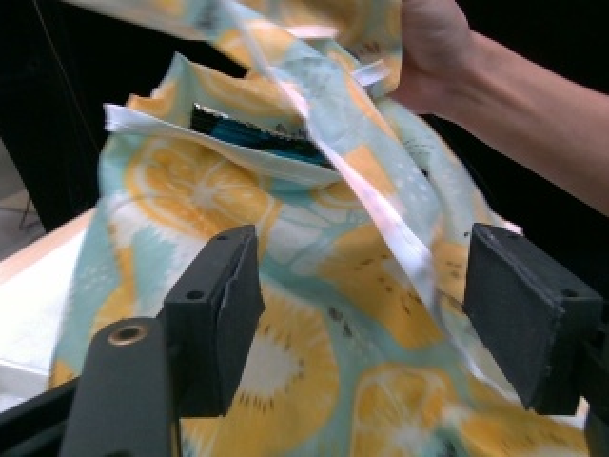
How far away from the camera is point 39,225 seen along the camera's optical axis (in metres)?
1.897

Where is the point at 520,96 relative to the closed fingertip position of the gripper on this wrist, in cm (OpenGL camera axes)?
(12.5, 9.3, -14.7)

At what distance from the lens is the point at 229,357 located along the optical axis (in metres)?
0.083

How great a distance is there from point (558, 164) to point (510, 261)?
23.8 centimetres

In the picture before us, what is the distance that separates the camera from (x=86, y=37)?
1.307 metres

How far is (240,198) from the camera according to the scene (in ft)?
0.537

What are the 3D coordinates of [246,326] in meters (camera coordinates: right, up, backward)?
(-0.013, -0.022, -0.094)

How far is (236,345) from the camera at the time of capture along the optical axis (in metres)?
0.087

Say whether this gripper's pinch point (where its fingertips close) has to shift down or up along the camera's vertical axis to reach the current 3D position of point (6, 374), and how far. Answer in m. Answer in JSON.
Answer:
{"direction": "down", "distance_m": 0.105}

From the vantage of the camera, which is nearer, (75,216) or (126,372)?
(126,372)

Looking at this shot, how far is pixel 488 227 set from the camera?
4.19 inches

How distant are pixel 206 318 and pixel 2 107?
4.639 feet

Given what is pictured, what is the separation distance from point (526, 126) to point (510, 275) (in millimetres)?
223

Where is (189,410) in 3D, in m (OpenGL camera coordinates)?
(-0.022, -0.034, -0.079)

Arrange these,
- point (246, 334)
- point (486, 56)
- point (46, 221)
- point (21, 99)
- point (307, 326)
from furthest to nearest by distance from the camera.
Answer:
1. point (46, 221)
2. point (21, 99)
3. point (486, 56)
4. point (307, 326)
5. point (246, 334)

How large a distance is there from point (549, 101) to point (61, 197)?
1.511 m

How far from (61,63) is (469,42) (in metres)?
1.359

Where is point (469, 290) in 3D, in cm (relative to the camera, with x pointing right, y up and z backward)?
(4.5, -1.7, -11.0)

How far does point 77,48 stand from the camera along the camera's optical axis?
1.282 metres

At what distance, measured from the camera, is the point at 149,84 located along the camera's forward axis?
1.389 m

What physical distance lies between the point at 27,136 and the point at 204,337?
1457 mm

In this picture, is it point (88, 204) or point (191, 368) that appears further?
point (88, 204)

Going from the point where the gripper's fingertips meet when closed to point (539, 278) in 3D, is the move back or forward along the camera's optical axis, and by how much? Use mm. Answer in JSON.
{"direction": "back", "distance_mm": 35}

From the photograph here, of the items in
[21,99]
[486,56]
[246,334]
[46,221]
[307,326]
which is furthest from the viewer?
[46,221]

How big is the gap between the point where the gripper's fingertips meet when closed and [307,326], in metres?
0.056

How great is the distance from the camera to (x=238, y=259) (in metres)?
0.094

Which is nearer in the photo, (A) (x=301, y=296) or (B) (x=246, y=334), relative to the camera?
(B) (x=246, y=334)
